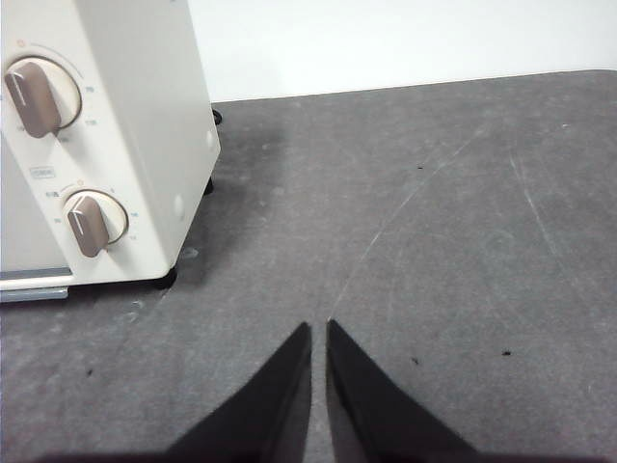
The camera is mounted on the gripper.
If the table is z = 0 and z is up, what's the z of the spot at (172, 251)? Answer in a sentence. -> Its height is 3.9 centimeters.
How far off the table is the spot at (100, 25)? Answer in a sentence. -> Its height is 17.9 centimeters.
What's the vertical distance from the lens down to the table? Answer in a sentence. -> The camera is at 20.7 centimeters.
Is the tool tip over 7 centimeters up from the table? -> Yes
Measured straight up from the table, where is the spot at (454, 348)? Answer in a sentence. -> Its height is 0.0 centimeters.
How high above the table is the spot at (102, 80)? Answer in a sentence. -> It's 15.5 centimeters up.
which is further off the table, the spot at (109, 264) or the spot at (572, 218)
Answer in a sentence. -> It's the spot at (109, 264).
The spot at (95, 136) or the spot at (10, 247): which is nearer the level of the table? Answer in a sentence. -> It's the spot at (10, 247).
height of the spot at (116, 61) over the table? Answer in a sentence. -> It's 16.0 centimeters up.
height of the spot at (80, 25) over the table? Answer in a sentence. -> Its height is 18.1 centimeters.
